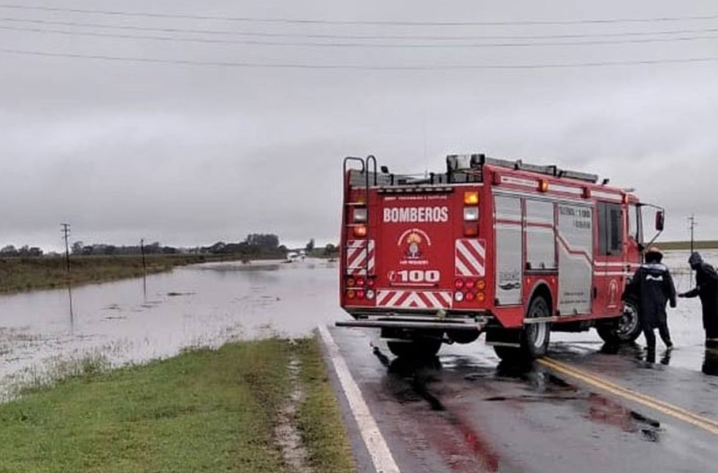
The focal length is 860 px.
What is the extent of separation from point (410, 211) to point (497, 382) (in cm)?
322

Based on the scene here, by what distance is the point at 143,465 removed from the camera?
6.71m

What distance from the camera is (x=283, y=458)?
22.9 feet

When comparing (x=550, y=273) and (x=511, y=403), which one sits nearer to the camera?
(x=511, y=403)

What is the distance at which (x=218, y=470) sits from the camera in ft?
21.1

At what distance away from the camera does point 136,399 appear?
10.5 meters

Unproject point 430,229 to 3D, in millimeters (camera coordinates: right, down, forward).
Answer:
(1087, -114, 13129)

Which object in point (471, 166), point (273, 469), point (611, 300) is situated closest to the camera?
point (273, 469)

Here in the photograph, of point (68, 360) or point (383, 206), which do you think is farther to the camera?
point (68, 360)

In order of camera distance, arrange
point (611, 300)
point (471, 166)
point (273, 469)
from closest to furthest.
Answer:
point (273, 469)
point (471, 166)
point (611, 300)

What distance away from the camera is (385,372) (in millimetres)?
12489

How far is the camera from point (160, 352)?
19.8 meters

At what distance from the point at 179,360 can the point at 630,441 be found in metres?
9.97

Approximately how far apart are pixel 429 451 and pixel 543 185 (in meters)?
7.62

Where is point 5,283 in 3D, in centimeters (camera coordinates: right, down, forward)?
(-2999, 397, 7351)

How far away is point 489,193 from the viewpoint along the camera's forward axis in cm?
1268

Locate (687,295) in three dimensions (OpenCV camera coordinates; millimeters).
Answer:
(6192, 1107, 16098)

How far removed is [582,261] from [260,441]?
9.10 meters

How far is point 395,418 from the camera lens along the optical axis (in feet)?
28.8

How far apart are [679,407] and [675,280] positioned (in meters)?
41.9

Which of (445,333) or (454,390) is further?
(445,333)

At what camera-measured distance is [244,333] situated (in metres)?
22.6

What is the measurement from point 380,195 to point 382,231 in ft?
1.85
